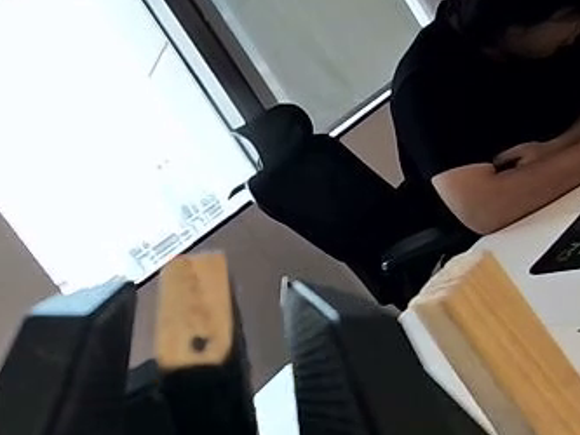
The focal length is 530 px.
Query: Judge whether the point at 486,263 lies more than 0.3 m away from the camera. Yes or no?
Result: No
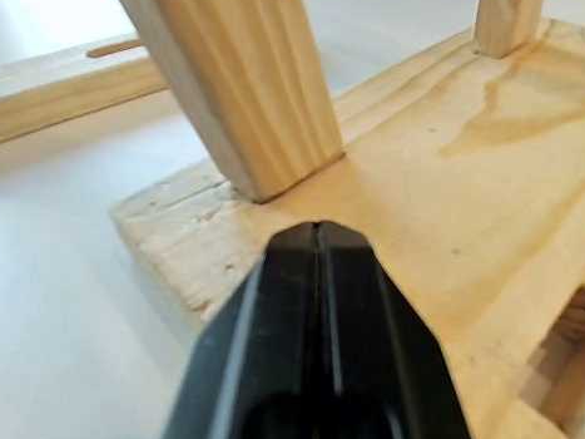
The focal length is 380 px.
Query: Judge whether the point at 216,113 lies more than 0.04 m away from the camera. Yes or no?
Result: Yes
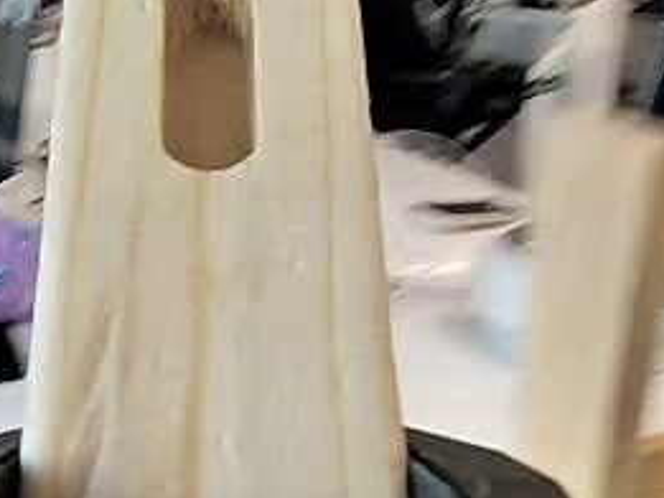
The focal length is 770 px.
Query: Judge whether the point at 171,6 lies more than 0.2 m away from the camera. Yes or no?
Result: No
